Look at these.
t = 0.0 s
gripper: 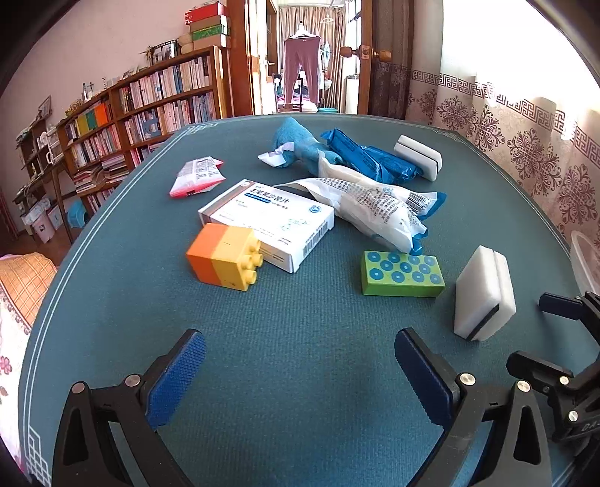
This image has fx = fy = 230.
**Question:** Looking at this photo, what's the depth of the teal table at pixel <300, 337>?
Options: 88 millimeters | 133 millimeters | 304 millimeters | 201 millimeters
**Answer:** 133 millimeters

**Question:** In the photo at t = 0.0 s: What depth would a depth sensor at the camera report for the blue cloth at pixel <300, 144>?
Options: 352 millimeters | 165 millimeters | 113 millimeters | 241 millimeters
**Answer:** 241 millimeters

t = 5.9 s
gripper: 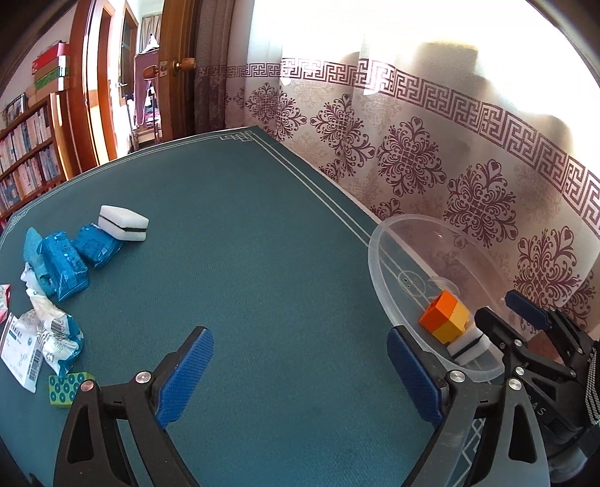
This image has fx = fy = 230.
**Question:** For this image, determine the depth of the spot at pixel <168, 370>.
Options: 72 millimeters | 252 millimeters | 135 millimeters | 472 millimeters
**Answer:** 72 millimeters

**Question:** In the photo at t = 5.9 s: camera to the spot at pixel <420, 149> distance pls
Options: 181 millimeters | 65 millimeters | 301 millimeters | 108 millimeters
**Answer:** 301 millimeters

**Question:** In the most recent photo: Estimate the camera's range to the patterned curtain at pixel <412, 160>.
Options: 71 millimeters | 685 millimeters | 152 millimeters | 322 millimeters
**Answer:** 322 millimeters

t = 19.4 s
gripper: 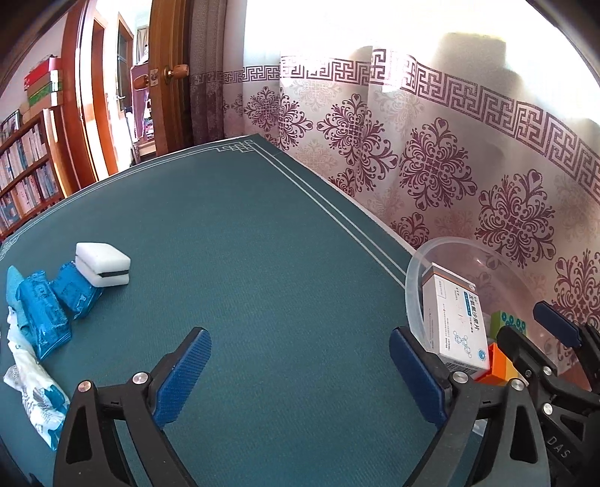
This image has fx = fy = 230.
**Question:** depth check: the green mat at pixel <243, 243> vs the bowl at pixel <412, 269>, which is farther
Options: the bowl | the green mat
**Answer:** the green mat

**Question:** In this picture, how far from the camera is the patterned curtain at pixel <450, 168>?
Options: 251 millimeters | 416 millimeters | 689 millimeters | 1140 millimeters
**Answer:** 251 millimeters

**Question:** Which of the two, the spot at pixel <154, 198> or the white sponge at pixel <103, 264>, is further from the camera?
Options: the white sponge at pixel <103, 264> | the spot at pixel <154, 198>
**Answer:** the spot at pixel <154, 198>

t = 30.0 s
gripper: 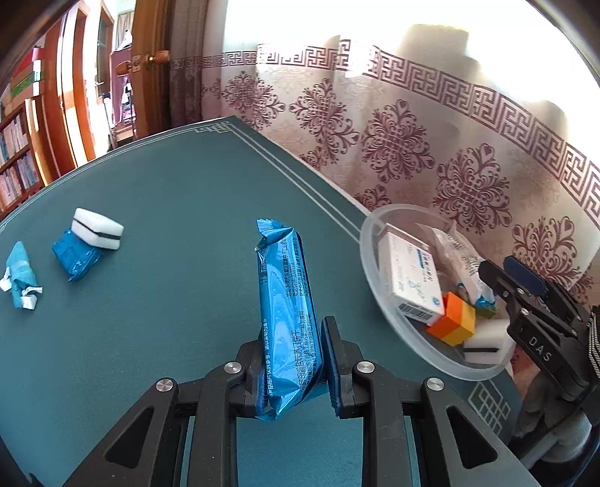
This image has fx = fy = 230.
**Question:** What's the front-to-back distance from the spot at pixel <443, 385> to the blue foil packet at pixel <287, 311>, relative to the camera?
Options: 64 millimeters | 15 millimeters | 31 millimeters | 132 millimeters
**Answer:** 31 millimeters

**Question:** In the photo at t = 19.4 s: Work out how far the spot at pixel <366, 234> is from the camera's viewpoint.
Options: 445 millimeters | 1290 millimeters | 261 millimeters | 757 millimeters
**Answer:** 261 millimeters

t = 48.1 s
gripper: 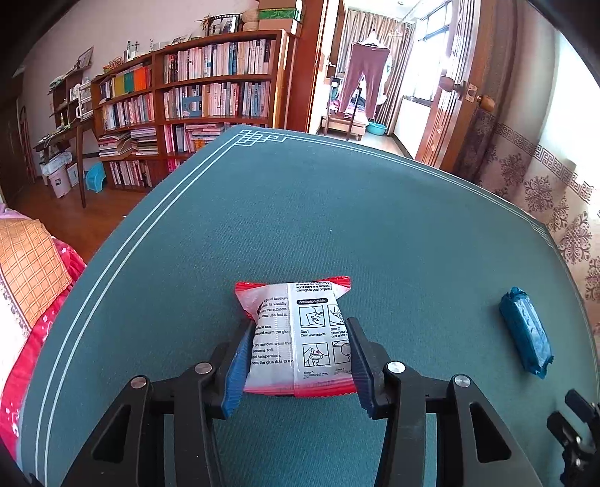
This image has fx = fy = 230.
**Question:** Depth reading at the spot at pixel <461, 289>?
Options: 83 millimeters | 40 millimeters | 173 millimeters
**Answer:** 173 millimeters

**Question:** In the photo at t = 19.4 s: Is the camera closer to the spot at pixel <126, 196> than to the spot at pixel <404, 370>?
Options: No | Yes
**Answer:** No

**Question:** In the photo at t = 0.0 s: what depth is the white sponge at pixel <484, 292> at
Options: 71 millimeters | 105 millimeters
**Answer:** 105 millimeters

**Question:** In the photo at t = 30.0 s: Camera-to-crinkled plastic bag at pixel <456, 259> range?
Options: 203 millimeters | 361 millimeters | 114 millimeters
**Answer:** 203 millimeters

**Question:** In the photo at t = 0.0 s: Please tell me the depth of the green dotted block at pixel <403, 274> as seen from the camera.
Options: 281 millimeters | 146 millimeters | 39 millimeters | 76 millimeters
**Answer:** 146 millimeters

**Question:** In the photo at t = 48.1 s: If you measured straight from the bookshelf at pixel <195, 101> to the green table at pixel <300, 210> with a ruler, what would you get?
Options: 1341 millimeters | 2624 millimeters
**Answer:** 1341 millimeters

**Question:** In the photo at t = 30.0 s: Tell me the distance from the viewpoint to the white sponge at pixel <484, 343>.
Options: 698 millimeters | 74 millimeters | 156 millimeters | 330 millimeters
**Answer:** 156 millimeters

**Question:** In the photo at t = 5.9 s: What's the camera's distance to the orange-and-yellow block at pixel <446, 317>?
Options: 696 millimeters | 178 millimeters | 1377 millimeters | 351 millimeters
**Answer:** 178 millimeters

